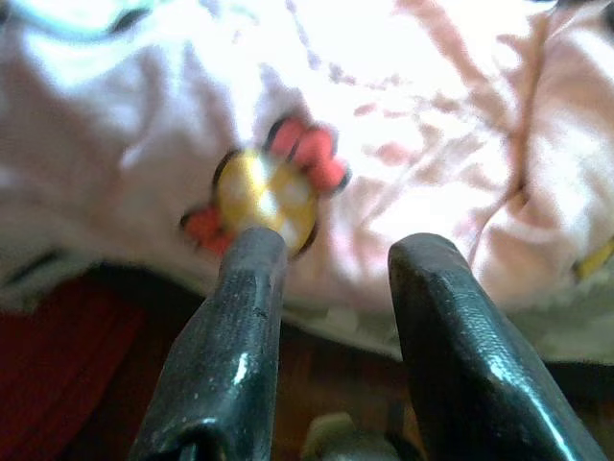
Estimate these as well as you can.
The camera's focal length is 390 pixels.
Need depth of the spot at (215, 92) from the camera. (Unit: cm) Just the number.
24.3

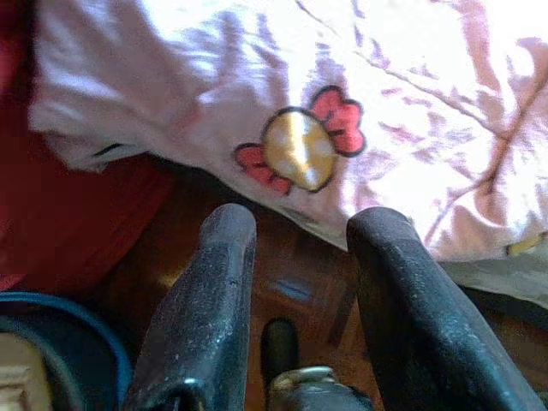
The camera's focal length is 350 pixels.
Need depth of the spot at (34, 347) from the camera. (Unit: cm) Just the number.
37.2

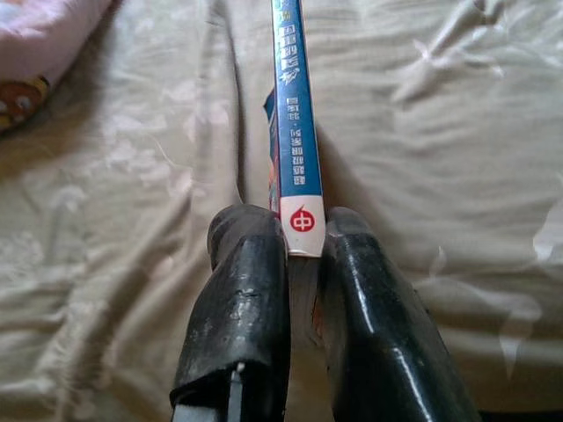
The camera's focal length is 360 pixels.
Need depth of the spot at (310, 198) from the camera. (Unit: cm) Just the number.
9.6

